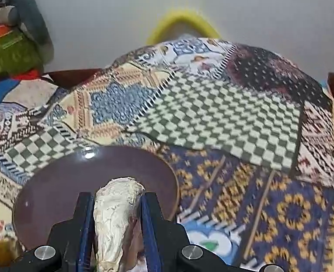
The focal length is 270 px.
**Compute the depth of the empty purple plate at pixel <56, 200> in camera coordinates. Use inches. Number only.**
12

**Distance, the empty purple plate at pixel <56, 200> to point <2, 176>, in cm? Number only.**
11

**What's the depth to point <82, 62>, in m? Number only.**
1.64

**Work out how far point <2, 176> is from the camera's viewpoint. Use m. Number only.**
0.33

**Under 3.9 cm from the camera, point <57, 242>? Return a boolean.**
False

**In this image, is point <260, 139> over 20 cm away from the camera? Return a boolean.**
True

